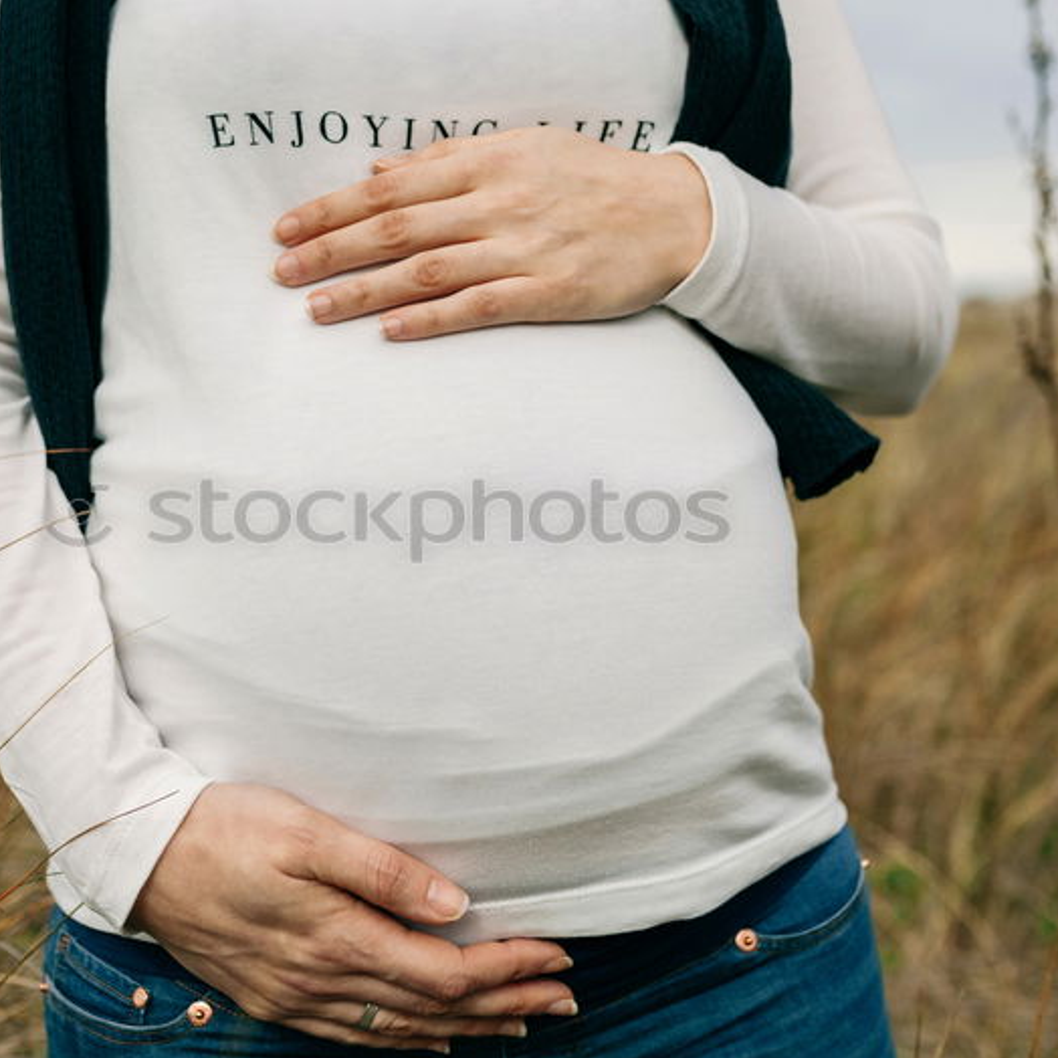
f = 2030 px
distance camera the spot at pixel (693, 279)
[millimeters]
About 846 mm

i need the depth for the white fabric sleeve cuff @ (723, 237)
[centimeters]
About 84.5 cm

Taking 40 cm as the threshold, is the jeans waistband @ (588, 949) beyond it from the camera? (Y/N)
Y

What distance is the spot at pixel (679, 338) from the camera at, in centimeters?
About 86.4 cm

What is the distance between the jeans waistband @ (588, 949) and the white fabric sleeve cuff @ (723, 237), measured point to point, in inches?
About 11.7 in

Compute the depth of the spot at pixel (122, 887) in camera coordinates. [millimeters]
About 766 mm

